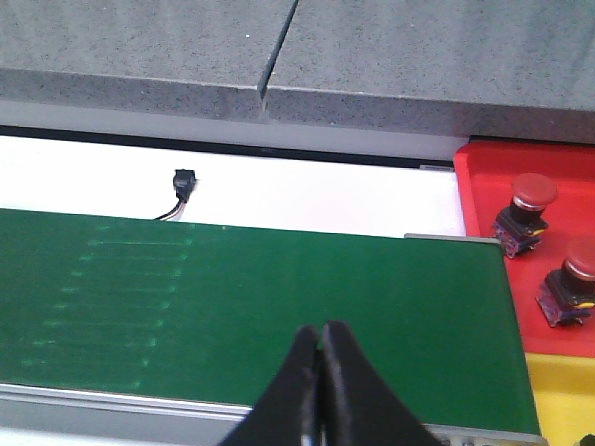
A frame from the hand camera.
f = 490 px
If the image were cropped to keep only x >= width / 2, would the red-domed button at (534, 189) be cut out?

No.

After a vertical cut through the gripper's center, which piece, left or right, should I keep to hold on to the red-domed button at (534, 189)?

Right.

